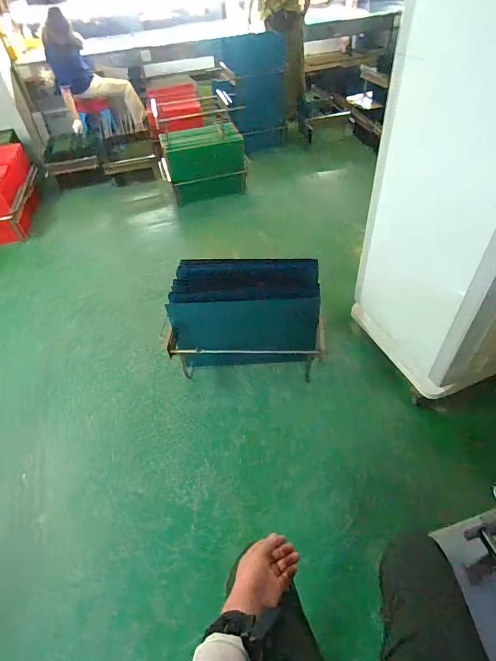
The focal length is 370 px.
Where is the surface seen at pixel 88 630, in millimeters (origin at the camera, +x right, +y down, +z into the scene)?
(-507, 952, 1214)

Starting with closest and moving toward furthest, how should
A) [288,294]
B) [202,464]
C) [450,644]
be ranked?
[450,644] < [202,464] < [288,294]

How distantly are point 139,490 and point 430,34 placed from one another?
6.152ft

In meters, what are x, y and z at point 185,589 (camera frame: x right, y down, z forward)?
(-0.211, 0.883, 1.299)

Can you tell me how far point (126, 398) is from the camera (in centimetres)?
180.3

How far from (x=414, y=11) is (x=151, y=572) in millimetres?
1977

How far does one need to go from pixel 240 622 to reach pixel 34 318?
6.451ft

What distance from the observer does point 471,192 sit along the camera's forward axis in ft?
3.69

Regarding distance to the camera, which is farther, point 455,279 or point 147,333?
point 147,333

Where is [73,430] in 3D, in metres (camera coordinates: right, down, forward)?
(-0.828, 0.474, 1.778)

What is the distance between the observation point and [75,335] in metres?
2.03

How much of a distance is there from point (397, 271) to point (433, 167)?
0.49m

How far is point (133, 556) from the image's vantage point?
1.35 metres

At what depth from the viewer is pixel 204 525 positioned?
144.1 centimetres

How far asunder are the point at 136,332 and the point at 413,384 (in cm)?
143.2

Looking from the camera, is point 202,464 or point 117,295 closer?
point 202,464

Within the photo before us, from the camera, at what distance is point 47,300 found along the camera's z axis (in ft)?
6.96

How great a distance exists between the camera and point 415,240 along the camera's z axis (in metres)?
1.48

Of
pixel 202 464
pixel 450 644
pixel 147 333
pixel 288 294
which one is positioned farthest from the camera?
pixel 147 333

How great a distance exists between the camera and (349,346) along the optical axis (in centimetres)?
188.2

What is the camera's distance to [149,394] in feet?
5.81

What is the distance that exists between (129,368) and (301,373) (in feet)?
2.80

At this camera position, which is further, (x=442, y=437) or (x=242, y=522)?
(x=442, y=437)
